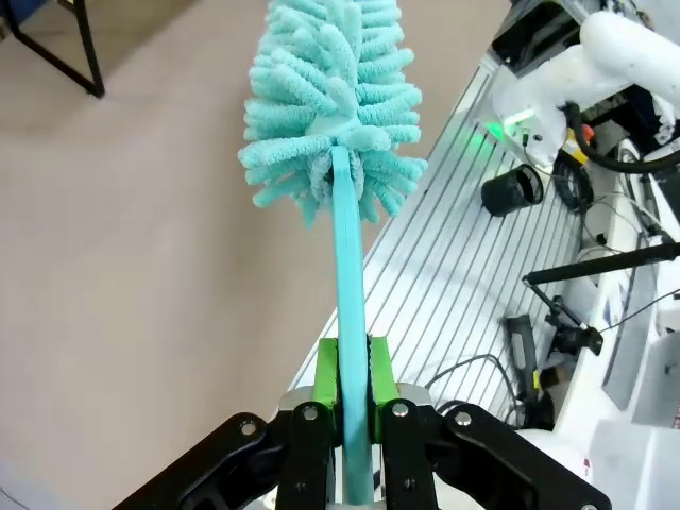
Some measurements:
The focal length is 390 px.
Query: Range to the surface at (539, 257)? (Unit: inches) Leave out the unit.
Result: 30.6
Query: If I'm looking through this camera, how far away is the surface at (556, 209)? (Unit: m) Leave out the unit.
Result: 0.834
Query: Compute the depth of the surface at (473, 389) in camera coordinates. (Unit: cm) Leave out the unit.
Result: 65.5
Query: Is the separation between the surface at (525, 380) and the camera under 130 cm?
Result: yes
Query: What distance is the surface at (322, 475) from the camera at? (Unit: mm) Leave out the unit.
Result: 78
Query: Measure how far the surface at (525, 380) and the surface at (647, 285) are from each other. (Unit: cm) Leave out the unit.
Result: 47.6
